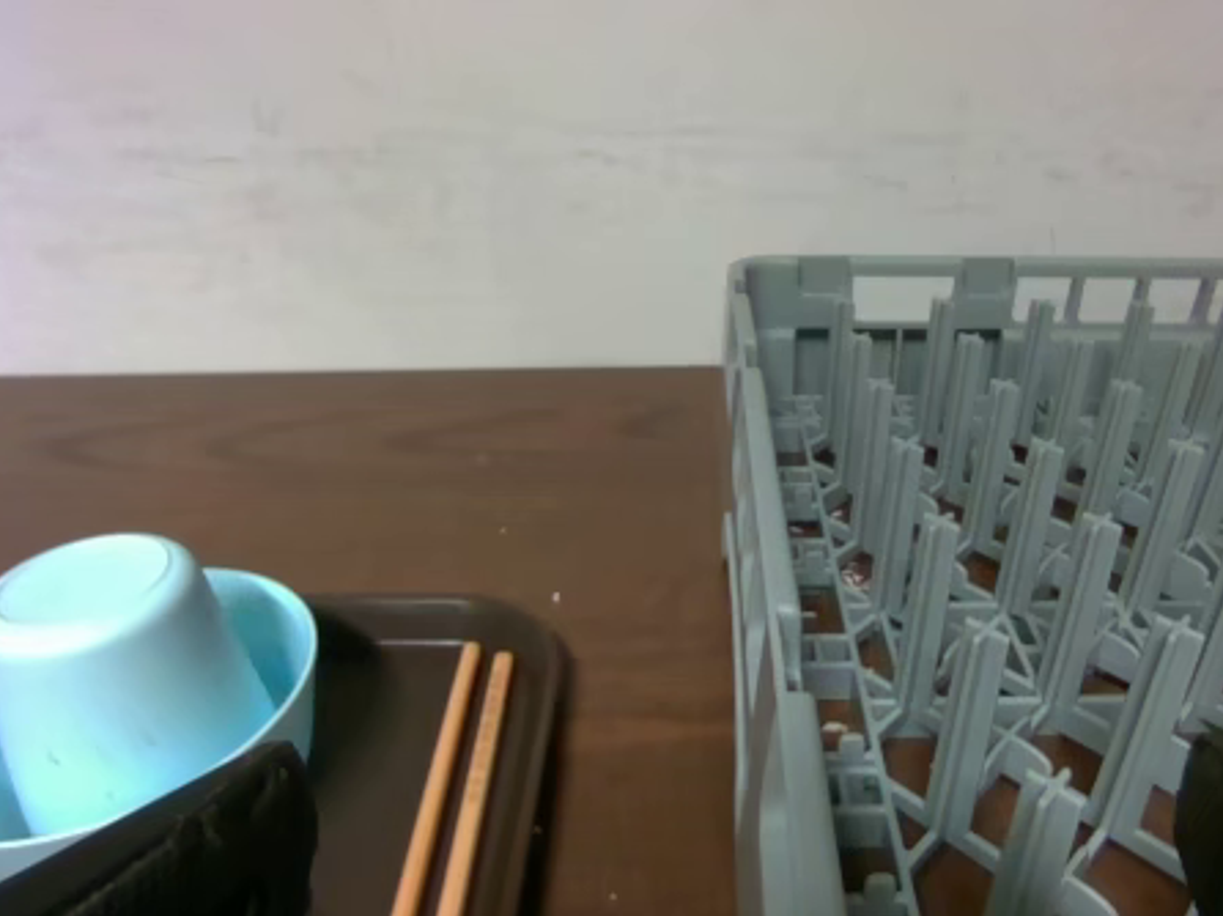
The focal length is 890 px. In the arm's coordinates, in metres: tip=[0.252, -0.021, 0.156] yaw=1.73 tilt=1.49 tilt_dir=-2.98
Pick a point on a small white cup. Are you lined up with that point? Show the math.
Small white cup: at (124, 697)
Going straight down, the gripper lands: below the picture
Error right in the picture ≈ -0.170 m
Error up in the picture ≈ 0.119 m
Picture right, in the arm's axes = (cos(yaw), sin(yaw)) = (cos(1.73), sin(1.73)) = (-0.159, 0.987)
Picture up, in the arm's axes = (-sin(yaw), cos(yaw)) = (-0.987, -0.159)
Move = error right * picture right + error up * picture up = -0.170 * (-0.159, 0.987) + 0.119 * (-0.987, -0.159) = (-0.090, -0.187) m
Goal = tip + move = (0.252, -0.021) + (-0.090, -0.187) = (0.162, -0.208) m
Distance to move = sqrt((-0.090)^2 + (-0.187)^2) = 0.208 m
Lined up (within 0.02 m)? 0.208 >= 0.02, so no
